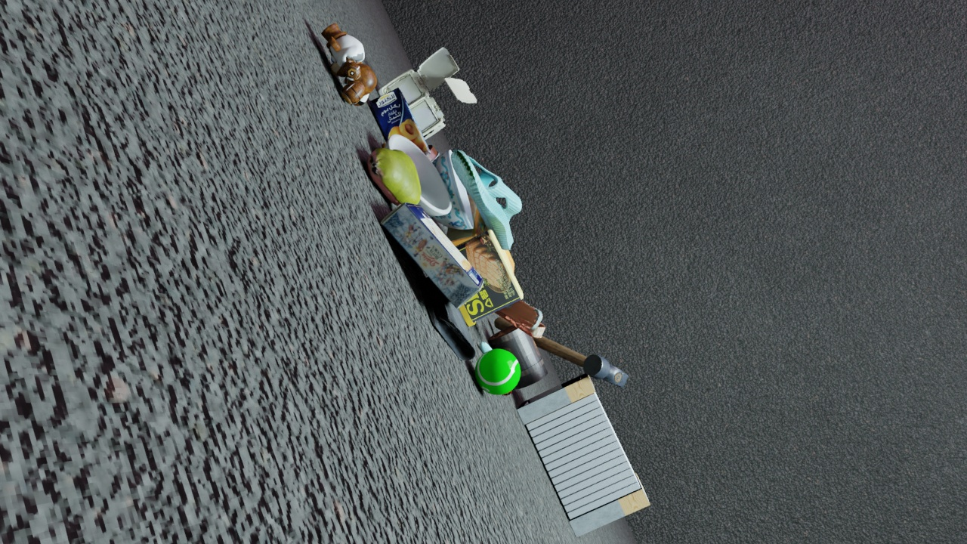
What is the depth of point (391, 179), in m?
0.942
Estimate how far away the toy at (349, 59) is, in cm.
103.0
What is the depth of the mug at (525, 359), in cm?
135.4
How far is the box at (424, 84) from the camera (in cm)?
146.8
